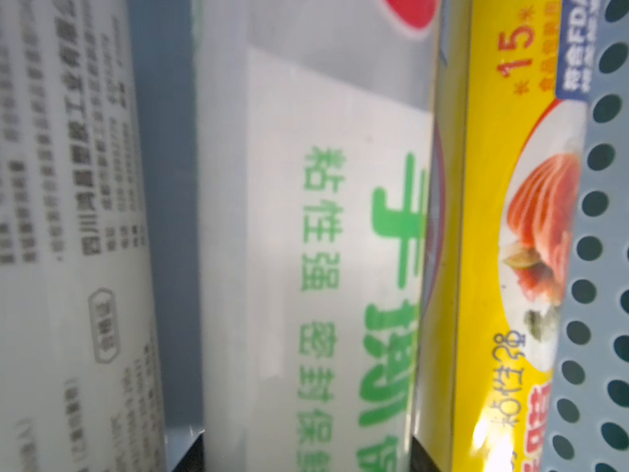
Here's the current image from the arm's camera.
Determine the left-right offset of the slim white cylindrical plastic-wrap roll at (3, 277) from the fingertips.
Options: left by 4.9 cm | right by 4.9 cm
left by 4.9 cm

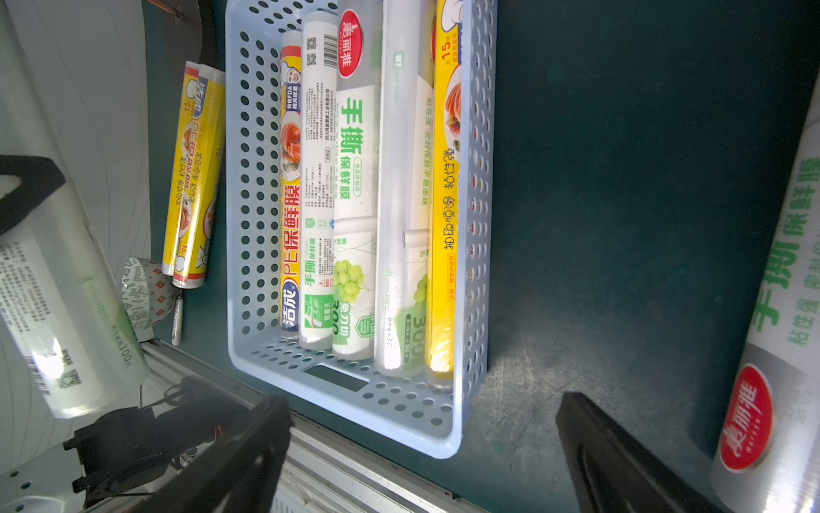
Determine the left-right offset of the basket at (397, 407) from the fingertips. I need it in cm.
left by 1.4 cm

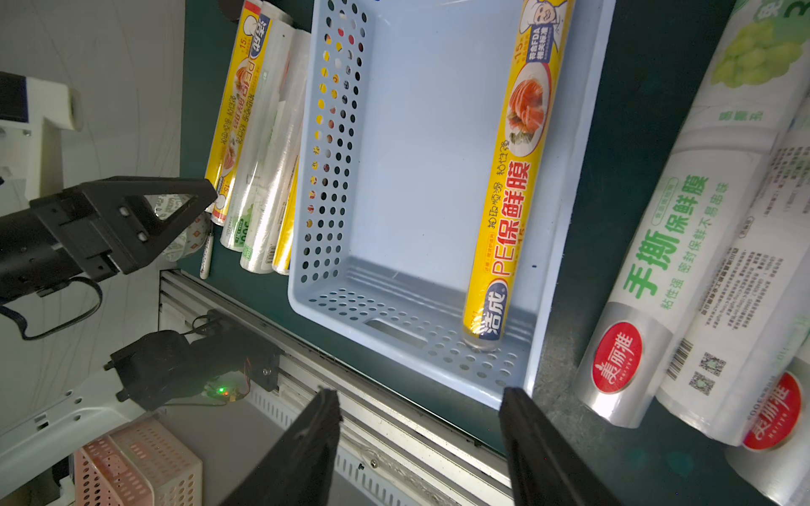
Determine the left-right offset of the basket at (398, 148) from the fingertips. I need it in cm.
left by 1.7 cm

